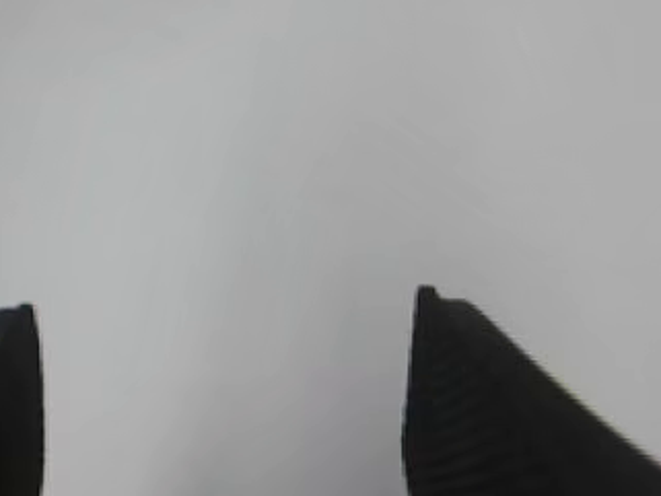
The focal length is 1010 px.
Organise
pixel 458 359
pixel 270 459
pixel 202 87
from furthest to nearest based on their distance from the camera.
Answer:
pixel 202 87, pixel 270 459, pixel 458 359

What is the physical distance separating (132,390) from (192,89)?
131 mm

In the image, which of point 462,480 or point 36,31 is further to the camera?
point 36,31

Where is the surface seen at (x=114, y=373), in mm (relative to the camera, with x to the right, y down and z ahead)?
(-73, 42, 341)

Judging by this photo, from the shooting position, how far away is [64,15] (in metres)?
0.420

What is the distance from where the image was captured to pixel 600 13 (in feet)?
1.452

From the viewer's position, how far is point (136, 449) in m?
0.330

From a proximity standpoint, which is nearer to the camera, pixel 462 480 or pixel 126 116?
pixel 462 480

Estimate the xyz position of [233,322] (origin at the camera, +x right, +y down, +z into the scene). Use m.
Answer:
(-0.034, 0.026, 0.355)

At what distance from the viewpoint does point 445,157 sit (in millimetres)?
397

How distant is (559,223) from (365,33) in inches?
4.51

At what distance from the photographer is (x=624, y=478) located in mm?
86

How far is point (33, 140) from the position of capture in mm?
386

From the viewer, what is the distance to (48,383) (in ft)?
1.107

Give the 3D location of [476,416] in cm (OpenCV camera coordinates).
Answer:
(1.4, 1.6, 9.9)

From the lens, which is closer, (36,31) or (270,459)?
(270,459)

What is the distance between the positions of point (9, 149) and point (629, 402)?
0.242m

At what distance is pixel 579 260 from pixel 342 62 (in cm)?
12.4

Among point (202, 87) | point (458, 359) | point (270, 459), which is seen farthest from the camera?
point (202, 87)

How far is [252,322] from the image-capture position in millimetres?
355

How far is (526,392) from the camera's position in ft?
0.323

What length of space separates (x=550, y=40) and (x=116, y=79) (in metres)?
0.183

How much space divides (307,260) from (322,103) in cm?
7.3
